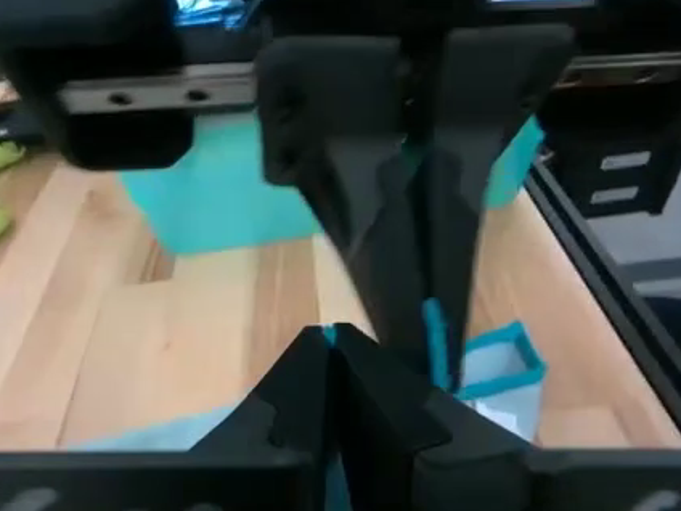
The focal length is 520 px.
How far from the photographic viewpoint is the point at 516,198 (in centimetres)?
35.1

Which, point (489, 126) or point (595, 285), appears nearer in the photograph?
point (489, 126)

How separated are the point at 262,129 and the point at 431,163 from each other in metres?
0.04

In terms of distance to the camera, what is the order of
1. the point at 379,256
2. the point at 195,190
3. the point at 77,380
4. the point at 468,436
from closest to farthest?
the point at 468,436, the point at 379,256, the point at 77,380, the point at 195,190

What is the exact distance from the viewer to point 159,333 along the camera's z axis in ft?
0.94

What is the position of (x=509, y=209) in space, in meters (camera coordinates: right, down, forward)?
(0.106, -0.029, 0.343)

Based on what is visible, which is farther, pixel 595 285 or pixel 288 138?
pixel 595 285

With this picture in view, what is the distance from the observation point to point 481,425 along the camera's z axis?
0.215 ft

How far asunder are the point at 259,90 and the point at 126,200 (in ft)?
1.02

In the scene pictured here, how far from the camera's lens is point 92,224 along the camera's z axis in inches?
14.44

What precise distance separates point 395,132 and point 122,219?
1.001 feet

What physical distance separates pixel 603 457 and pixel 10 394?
302 millimetres

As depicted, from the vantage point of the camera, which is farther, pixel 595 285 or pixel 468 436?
pixel 595 285

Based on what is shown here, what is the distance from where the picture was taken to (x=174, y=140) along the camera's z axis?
6.10 inches

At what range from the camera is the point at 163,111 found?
14.9 centimetres

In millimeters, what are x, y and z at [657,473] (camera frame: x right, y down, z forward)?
(21, 15, 37)

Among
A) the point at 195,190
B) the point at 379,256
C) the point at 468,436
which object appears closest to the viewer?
the point at 468,436

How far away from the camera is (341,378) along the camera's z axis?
89 mm

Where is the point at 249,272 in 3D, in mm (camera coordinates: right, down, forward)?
(-57, 10, 318)

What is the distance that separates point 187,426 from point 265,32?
0.614 ft

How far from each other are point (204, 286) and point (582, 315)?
20.7cm

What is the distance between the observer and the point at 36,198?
1.311 ft

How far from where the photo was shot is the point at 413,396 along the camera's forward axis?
7.3cm
